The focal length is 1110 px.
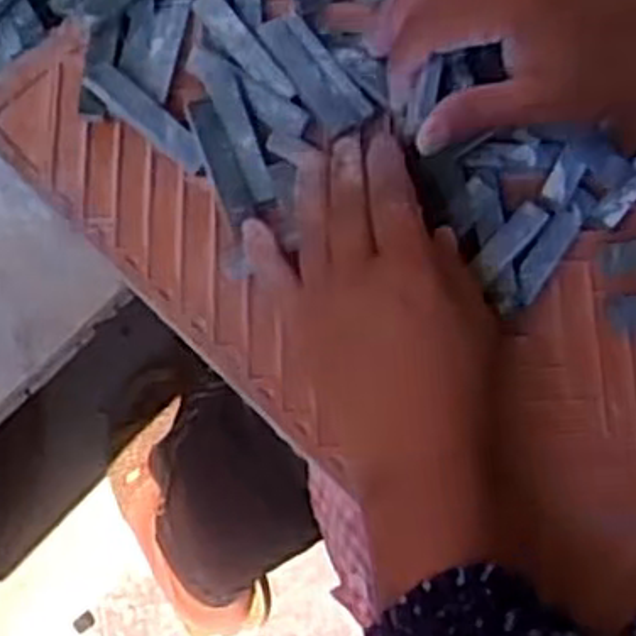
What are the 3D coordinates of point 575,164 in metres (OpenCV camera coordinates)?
(0.115, -0.068, 0.501)

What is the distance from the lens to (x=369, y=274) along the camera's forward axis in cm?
43.0

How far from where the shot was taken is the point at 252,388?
0.47m

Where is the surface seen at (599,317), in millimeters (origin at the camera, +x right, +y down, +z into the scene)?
(124, 0, 494)

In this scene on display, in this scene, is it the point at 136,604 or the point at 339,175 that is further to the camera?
the point at 136,604

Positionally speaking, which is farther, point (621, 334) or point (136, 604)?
point (136, 604)

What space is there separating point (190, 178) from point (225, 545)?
0.29m

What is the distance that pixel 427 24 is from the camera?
1.519ft

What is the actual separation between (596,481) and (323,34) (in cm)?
23.8

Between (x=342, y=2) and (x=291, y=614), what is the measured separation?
21.50 inches

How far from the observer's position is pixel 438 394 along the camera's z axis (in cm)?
41.4

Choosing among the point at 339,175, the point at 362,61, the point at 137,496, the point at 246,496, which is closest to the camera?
the point at 339,175

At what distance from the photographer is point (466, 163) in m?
0.50

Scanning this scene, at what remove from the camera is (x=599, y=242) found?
0.50 m

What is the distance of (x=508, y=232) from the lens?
1.595 feet

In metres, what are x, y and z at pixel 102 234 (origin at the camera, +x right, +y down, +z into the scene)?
(-0.095, -0.037, 0.486)

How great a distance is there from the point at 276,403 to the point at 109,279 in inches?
3.61

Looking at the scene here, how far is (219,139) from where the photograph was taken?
0.49 m

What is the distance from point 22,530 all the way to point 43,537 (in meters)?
0.02

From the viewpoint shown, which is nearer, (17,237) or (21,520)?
(17,237)

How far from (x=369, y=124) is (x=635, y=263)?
134 millimetres

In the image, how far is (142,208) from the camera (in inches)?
19.32

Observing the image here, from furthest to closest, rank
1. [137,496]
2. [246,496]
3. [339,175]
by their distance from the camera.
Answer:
[137,496], [246,496], [339,175]
